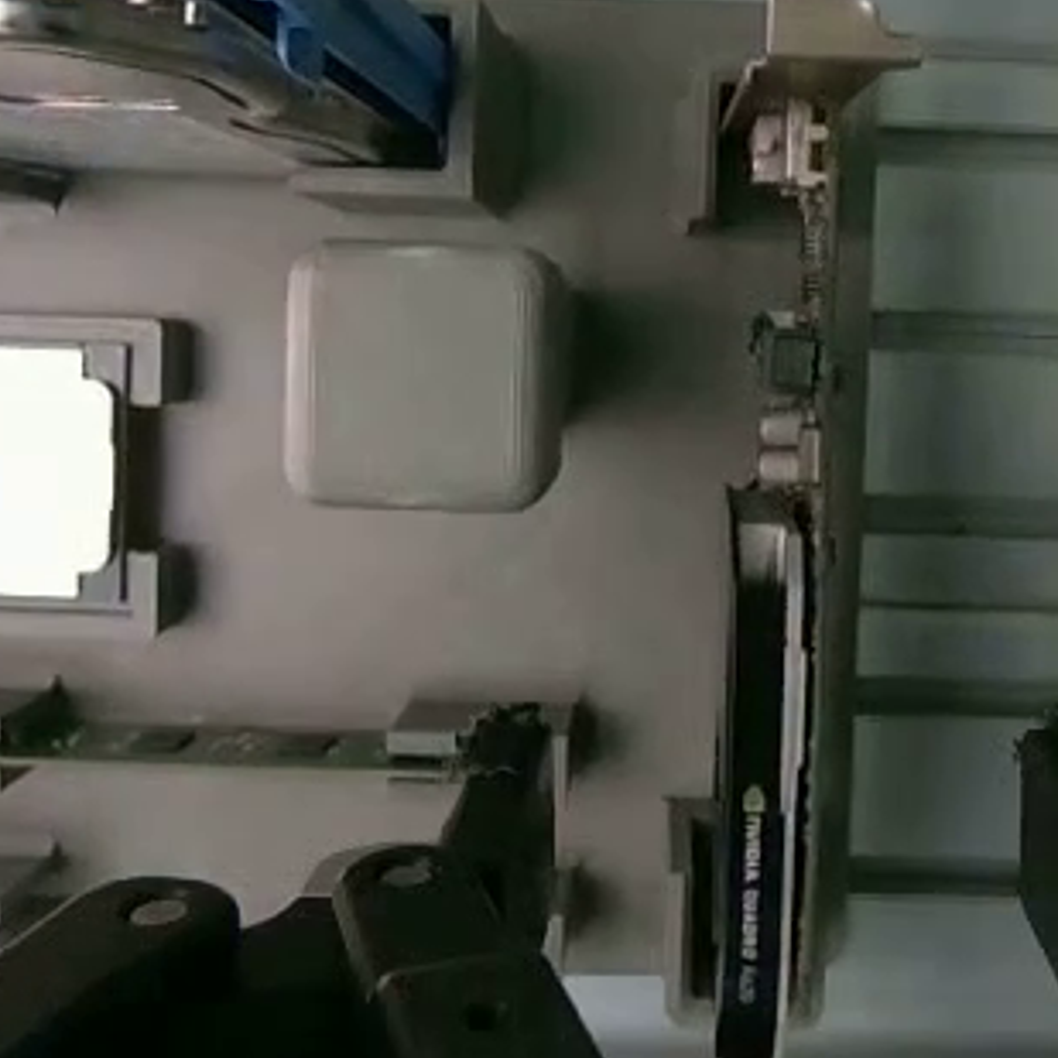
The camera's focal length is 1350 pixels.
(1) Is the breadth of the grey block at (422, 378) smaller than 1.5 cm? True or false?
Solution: false
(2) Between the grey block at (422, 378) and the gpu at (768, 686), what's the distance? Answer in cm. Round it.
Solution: around 9 cm
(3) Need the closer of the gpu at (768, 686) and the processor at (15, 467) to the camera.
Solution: the gpu
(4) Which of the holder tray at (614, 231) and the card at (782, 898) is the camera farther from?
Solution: the holder tray
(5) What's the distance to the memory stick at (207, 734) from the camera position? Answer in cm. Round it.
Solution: around 28 cm
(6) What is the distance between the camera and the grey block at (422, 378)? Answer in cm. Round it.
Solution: around 14 cm
